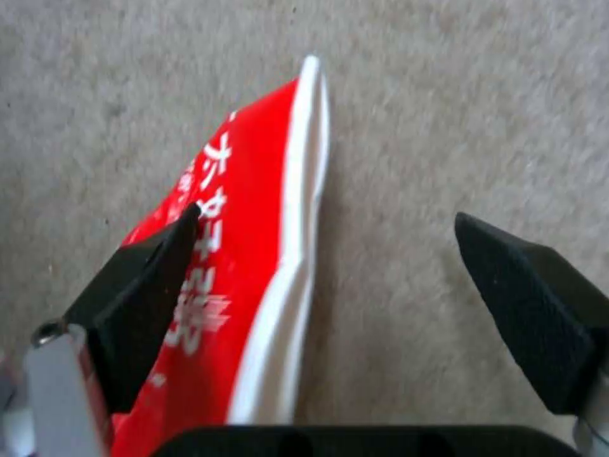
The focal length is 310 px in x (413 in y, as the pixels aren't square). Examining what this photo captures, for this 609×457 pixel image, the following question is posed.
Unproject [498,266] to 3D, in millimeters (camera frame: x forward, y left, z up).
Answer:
(99, -62, -8)

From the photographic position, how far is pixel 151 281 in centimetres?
8.8

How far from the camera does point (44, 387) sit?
0.194 ft

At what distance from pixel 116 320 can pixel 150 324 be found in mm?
16

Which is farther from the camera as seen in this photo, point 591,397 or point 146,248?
point 146,248

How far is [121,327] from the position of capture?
0.075 m

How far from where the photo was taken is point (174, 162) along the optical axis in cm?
16.8

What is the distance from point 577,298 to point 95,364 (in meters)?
0.116

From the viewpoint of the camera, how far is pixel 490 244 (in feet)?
0.337

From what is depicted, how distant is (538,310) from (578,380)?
0.014 metres

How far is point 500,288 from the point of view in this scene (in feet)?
0.321

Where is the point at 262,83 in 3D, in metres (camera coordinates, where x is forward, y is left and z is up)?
(0.179, 0.025, 0.064)

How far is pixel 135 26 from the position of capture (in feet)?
0.612

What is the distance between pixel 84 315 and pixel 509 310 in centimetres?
11.6

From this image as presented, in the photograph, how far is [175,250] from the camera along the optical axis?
102 mm

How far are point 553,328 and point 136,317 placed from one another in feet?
0.350

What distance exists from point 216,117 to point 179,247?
0.087 metres

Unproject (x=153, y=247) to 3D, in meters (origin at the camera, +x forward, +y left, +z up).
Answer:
(0.093, 0.046, -0.004)

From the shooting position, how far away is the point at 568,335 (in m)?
0.072
